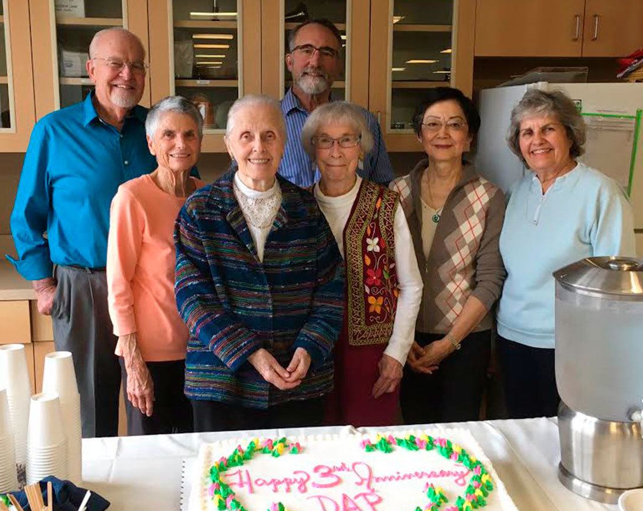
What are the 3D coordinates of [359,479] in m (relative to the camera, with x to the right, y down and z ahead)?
(0.06, 0.37, 1.09)

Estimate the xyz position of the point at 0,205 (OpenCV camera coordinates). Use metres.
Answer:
(-1.34, -0.21, 2.79)

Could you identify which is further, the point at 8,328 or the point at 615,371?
the point at 8,328

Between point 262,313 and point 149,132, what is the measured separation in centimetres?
58

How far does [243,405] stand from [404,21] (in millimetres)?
1710

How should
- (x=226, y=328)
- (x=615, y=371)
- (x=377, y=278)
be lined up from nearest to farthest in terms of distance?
1. (x=615, y=371)
2. (x=226, y=328)
3. (x=377, y=278)

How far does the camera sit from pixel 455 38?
8.58 ft

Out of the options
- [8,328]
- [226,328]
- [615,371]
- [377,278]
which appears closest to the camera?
[615,371]

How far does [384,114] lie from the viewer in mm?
2624

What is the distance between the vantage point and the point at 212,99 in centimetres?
258

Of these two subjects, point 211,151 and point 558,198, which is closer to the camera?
point 558,198

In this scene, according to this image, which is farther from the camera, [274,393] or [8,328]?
[8,328]

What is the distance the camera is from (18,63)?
2.42 meters

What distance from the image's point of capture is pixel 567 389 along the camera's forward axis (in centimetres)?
117

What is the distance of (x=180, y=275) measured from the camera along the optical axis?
60.2 inches

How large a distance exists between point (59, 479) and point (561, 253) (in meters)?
1.31

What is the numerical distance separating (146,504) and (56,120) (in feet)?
4.31

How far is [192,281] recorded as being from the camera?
4.97ft

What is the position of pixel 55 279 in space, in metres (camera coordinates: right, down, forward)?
(-0.85, 0.08, 2.13)

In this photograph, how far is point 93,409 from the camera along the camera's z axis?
2.05m

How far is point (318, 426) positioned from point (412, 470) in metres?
0.54

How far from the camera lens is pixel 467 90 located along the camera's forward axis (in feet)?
8.72

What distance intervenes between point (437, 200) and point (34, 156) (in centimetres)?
120
